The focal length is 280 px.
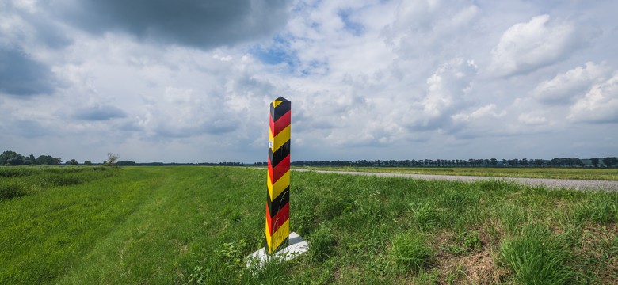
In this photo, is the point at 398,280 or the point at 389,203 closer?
the point at 398,280

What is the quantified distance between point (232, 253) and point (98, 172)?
4579 cm

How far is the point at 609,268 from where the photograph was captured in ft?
9.96

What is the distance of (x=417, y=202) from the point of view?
5.64m

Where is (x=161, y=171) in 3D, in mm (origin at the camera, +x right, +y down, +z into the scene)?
(-36907, 7223, 69812)

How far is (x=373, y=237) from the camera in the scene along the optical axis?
15.5 ft

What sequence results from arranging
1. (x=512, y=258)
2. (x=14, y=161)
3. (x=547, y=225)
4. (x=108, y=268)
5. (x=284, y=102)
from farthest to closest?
(x=14, y=161) > (x=108, y=268) > (x=284, y=102) > (x=547, y=225) > (x=512, y=258)

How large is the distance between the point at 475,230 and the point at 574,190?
286 centimetres

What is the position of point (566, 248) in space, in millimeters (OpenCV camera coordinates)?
(3073, 1270, 3330)

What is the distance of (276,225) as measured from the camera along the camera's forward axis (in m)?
5.05

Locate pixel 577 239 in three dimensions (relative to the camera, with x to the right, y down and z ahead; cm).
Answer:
(330, 119, 344)

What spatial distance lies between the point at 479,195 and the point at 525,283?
2.73m

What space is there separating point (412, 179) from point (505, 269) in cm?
570

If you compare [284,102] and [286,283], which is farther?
[284,102]

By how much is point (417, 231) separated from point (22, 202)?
956 inches

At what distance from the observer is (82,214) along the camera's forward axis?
51.2 ft

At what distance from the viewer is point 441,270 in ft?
11.9

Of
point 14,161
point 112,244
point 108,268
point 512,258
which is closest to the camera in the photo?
point 512,258

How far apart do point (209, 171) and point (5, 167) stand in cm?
2415

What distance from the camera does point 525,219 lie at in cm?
410

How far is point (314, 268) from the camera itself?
14.2 ft

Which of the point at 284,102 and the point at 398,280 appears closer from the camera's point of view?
the point at 398,280

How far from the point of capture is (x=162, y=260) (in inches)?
266
